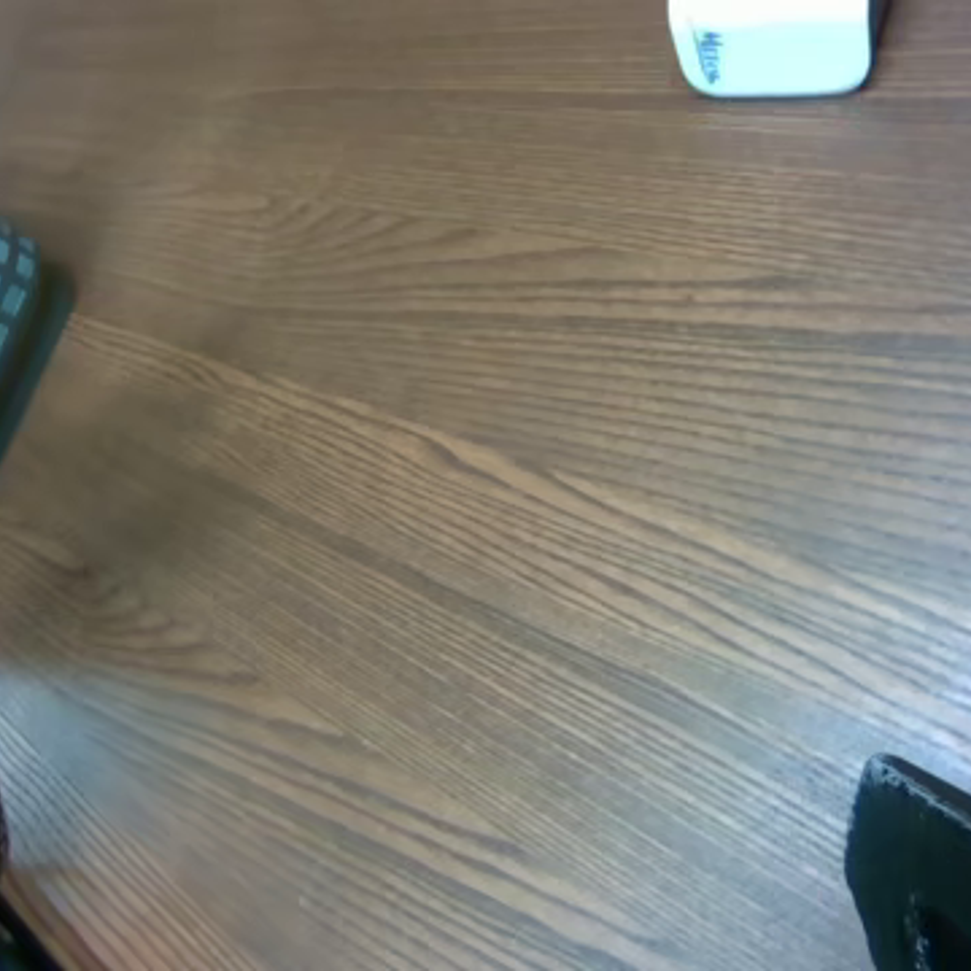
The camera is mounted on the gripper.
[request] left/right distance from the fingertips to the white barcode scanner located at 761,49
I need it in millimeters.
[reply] 156 mm to the right
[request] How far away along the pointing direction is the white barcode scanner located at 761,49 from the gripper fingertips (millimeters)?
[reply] 380 mm
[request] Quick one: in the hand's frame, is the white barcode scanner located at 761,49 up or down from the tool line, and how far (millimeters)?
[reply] 86 mm up
